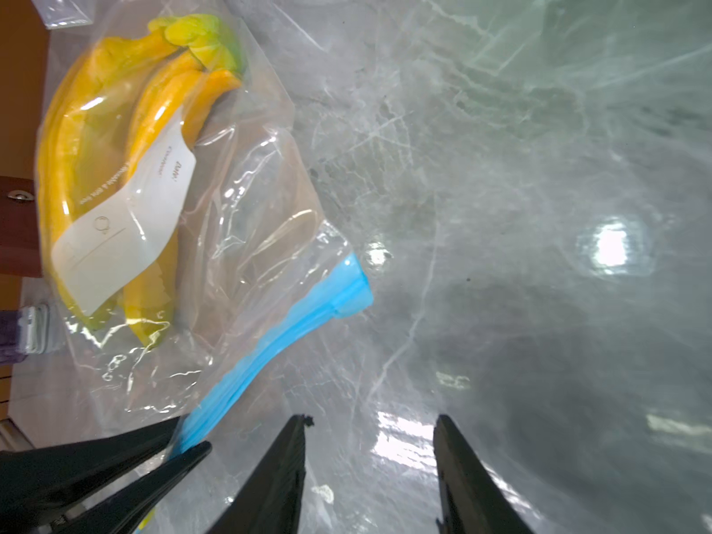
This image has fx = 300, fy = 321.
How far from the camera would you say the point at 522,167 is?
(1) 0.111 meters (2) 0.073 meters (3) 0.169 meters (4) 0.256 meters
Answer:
(1)
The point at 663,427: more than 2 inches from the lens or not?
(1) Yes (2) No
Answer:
(1)
